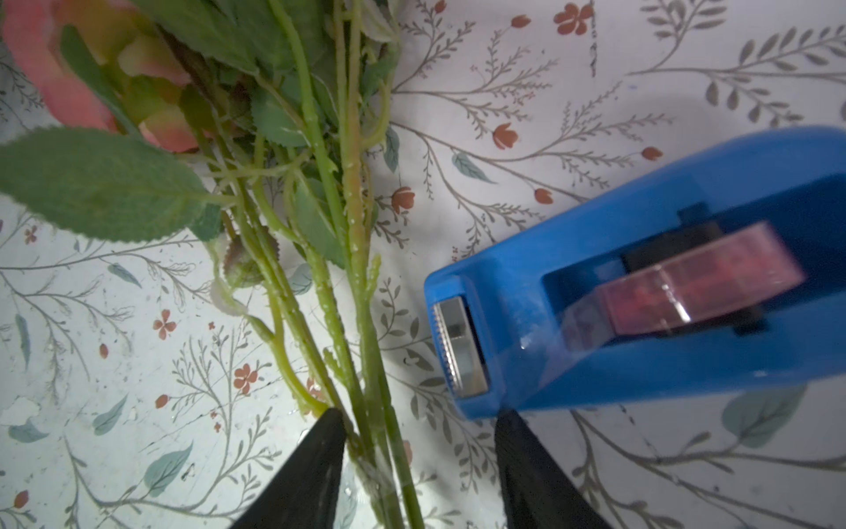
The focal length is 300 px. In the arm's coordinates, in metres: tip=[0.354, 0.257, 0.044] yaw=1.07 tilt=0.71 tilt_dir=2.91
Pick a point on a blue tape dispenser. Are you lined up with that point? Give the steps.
Blue tape dispenser: at (677, 289)
Spot straight below the gripper: (436, 405)
Gap right in the picture ≈ 0.064 m
Gap up in the picture ≈ 0.037 m
Picture right, in the arm's axes = (cos(yaw), sin(yaw)) = (cos(1.07), sin(1.07)) = (0.480, 0.877)
Picture up, in the arm's axes = (-sin(yaw), cos(yaw)) = (-0.877, 0.480)
Move = gap right · picture right + gap up · picture up = 0.064 · (0.480, 0.877) + 0.037 · (-0.877, 0.480) = (-0.002, 0.074) m
Goal = tip + move = (0.354, 0.257) + (-0.002, 0.074) = (0.352, 0.331) m
Length of the move = √((-0.002)² + 0.074²) = 0.074 m
Lined up (within 0.02 m)? 0.074 ≥ 0.02, so no
